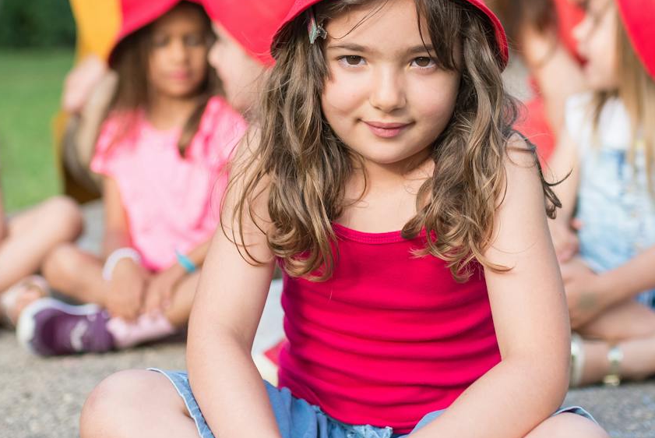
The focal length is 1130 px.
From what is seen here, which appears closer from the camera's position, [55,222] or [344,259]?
[344,259]

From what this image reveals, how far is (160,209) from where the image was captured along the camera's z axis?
3.45 meters

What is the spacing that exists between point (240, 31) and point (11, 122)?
21.0 ft

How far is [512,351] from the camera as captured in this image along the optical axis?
5.77ft

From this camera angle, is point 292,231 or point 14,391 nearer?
point 292,231

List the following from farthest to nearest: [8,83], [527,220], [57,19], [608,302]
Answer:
[57,19]
[8,83]
[608,302]
[527,220]

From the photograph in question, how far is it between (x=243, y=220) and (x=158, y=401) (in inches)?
12.8

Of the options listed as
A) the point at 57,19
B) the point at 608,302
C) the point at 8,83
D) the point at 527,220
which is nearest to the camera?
the point at 527,220

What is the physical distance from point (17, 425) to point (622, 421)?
56.0 inches

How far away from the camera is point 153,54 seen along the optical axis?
11.3 feet

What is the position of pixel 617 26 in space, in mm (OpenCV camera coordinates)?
(802, -533, 3082)

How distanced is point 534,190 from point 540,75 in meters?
1.96

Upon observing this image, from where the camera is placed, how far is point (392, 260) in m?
1.90

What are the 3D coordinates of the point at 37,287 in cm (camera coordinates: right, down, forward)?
(-89, 21, 348)

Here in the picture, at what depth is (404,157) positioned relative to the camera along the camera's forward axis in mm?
1889

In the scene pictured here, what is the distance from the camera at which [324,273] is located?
193 cm

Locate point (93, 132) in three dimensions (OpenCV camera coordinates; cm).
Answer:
(-78, -29, 376)

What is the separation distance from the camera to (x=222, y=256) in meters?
1.87

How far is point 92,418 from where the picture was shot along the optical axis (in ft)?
6.01

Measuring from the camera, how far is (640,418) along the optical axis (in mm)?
2679

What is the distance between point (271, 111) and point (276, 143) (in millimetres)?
54

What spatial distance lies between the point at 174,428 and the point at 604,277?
139 centimetres

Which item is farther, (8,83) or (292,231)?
(8,83)
